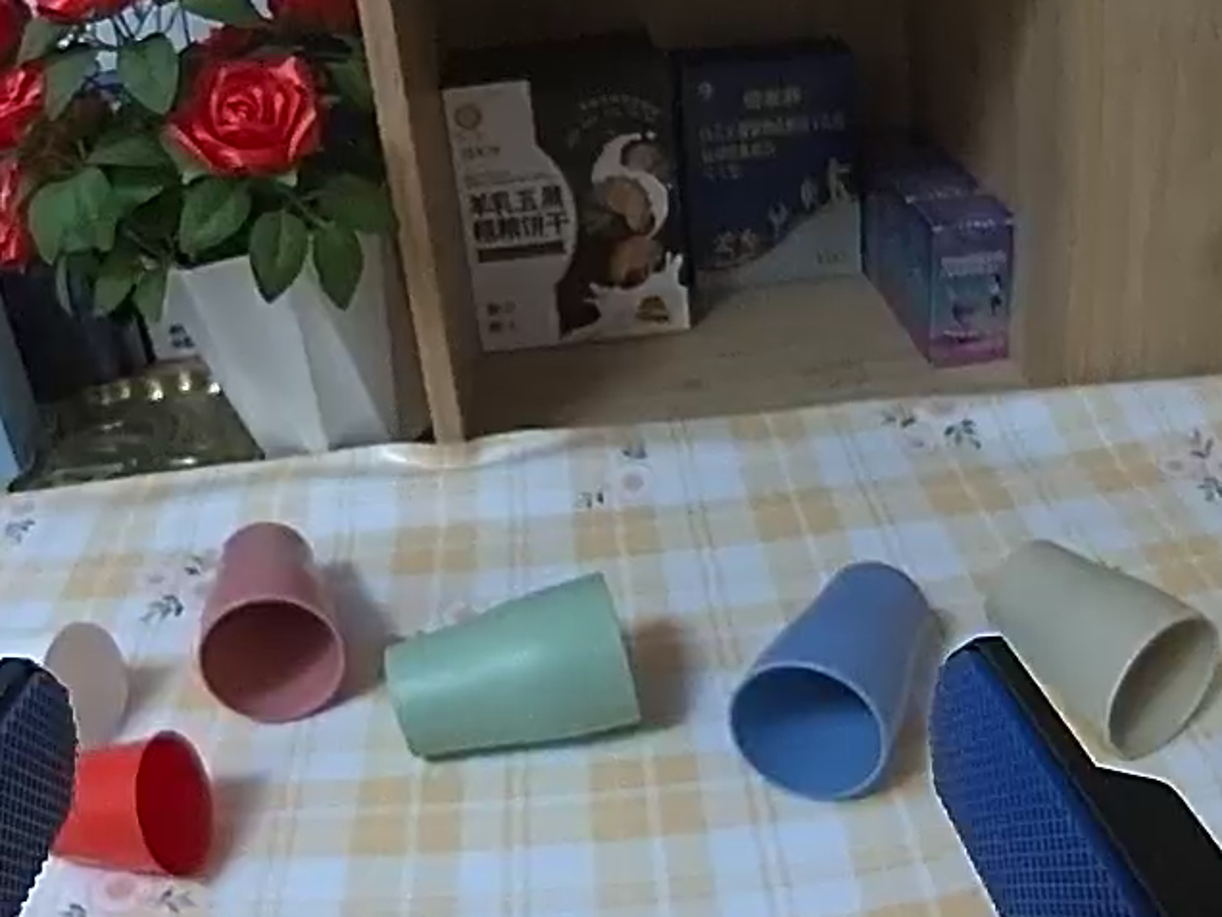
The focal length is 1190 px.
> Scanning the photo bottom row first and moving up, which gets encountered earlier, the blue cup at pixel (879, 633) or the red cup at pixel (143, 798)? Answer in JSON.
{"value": "the red cup"}
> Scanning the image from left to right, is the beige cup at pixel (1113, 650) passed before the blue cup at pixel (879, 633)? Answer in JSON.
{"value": "no"}
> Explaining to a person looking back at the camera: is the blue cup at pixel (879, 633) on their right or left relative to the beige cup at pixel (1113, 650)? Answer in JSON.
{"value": "right"}
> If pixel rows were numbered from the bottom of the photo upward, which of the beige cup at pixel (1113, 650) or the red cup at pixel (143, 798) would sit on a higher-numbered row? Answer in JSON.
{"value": "the beige cup"}
